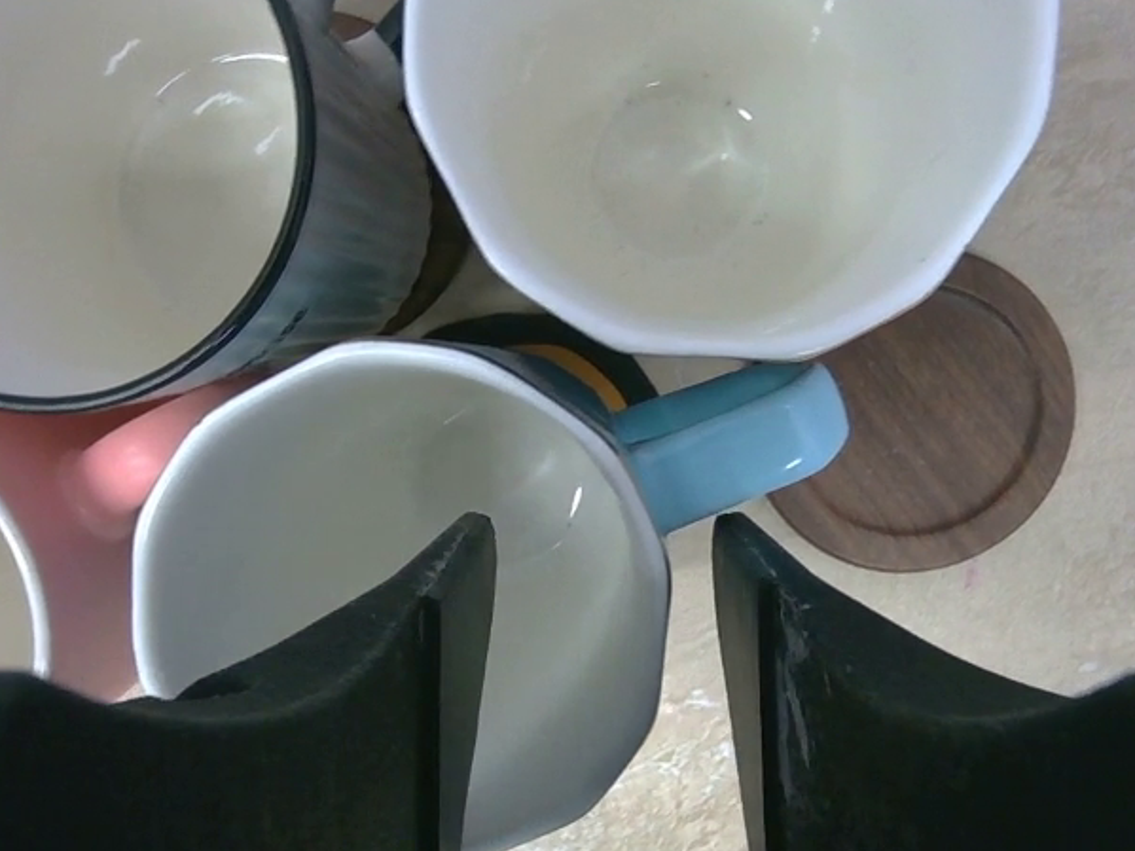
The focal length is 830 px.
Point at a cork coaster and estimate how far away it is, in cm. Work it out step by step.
Location: (935, 486)
Edges: (795, 530), (1063, 341)
Apparent size = √((1063 − 795)² + (530 − 341)²) = 328 px
True size ≈ 8.8 cm
Depth = focal length × true size / apparent size = 830 × 8.8 / 328 = 22.3 cm
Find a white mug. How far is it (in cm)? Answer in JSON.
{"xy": [728, 144], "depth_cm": 21.2}
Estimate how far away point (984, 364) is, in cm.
22.3
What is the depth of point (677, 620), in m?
0.242
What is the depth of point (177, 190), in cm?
22.0
